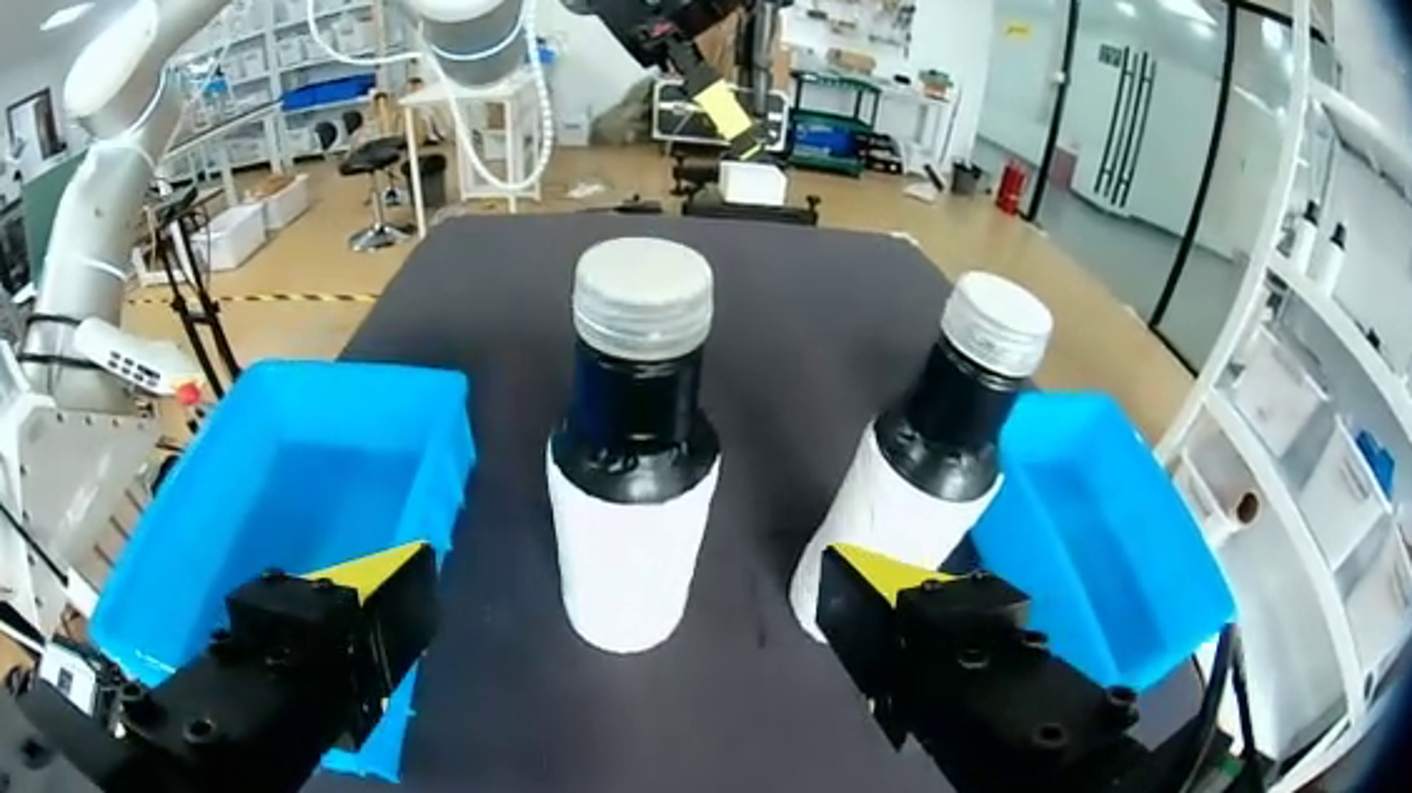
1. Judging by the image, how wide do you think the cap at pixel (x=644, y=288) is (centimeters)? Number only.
3.7
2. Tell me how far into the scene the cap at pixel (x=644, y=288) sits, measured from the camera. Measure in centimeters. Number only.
13.8
